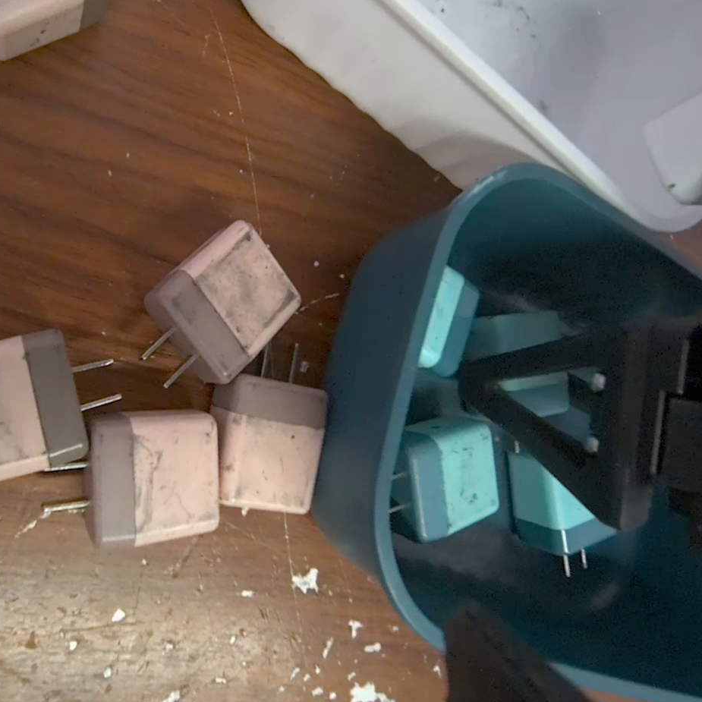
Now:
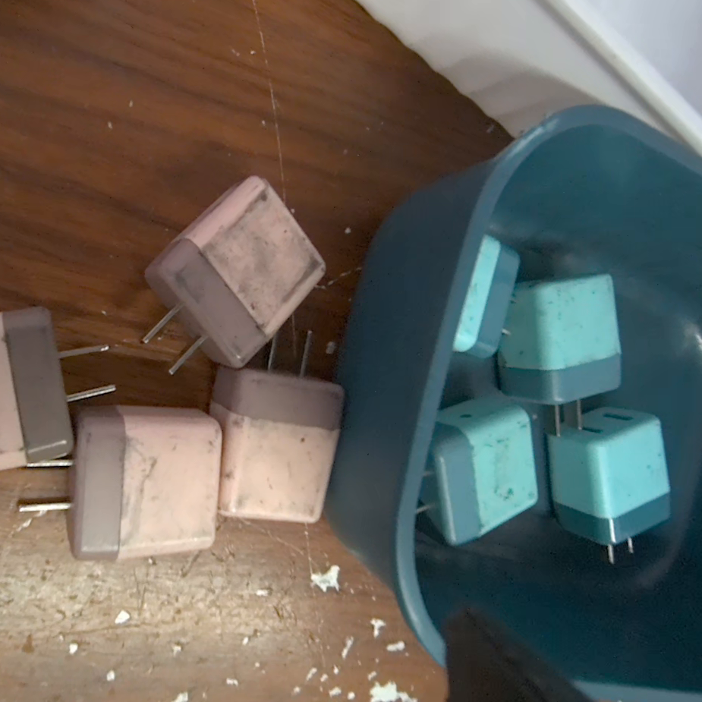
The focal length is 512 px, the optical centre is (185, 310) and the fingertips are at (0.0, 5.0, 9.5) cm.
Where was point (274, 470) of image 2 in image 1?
[268, 463]
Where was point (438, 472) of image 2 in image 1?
[411, 473]
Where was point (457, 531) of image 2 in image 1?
[428, 529]
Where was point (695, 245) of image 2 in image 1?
[624, 288]
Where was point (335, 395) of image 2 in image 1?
[321, 398]
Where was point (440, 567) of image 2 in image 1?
[413, 567]
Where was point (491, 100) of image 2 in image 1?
[434, 155]
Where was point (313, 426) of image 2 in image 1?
[301, 425]
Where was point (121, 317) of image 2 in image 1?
[119, 338]
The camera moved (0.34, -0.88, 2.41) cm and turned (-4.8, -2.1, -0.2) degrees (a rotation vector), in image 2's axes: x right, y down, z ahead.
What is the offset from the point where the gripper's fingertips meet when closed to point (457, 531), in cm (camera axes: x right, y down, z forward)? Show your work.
Match in image 1: (428, 529)
Lens distortion: small
Without the rotation = (428, 529) rotated by (4.8, 2.1, 0.2) degrees = (443, 484)
Shift in y = 484 - 531 = -47 px
Pixels from centre = 484 - 310 = 174 px
Depth = (focal length × move down - pixels from centre × move ahead) / shift = (512 × (-0.88) - 174 × 2.41) / (-47) = (-450.56 - 419.34) / (-47) = -869.9 / (-47) = 18.5 cm
Right of the camera ≈ 9.8 cm
Down from the camera ≈ 7.4 cm
Offset = (right, down, depth) - fingertips = (9.8, 7.4, 18.5) - (0.0, 5.0, 9.5) = (9.8, 2.4, 9.0) cm
Between the fingers? no
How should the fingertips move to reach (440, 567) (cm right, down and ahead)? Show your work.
Match in image 1: (413, 567)
Lens distortion: small
Without the rotation = (413, 567) rotated by (4.8, 2.1, 0.2) degrees = (426, 520)
Shift in y = 520 - 567 = -47 px
Pixels from centre = 520 - 310 = 210 px
Depth = (focal length × move down - pixels from centre × move ahead) / shift = (512 × (-0.88) - 210 × 2.41) / (-47) = (-450.56 - 506.1) / (-47) = -956.66 / (-47) = 20.4 cm
Right of the camera ≈ 10.2 cm
Down from the camera ≈ 9.5 cm
Offset = (right, down, depth) - fingertips = (10.2, 9.5, 20.4) - (0.0, 5.0, 9.5) = (10.2, 4.5, 10.9) cm
Between the fingers? no
